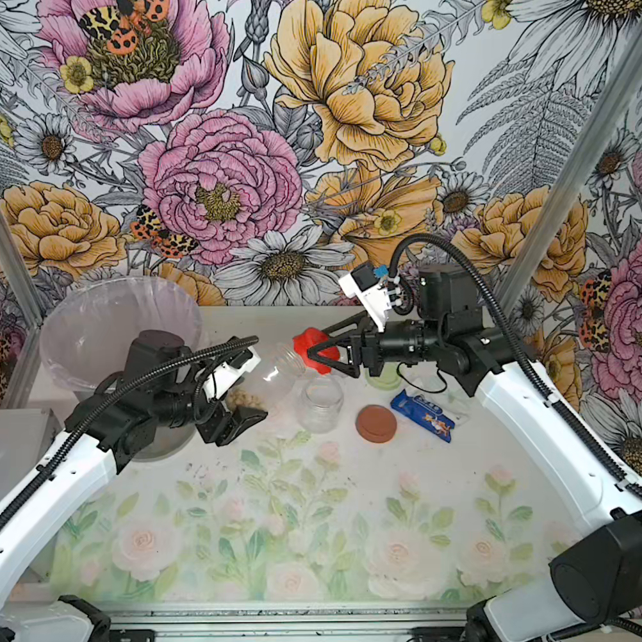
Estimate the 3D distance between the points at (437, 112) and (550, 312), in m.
0.510
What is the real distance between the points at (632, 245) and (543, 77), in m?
0.333
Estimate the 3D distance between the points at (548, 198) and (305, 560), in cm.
89.4
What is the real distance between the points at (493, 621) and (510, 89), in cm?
87.4
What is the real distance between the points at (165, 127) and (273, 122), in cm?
20.3
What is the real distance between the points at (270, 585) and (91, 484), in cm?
44.8
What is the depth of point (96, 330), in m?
0.886
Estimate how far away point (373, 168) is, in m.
0.987
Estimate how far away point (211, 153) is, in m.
0.959
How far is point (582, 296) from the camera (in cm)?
97.9
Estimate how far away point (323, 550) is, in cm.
86.1
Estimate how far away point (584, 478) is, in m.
0.453
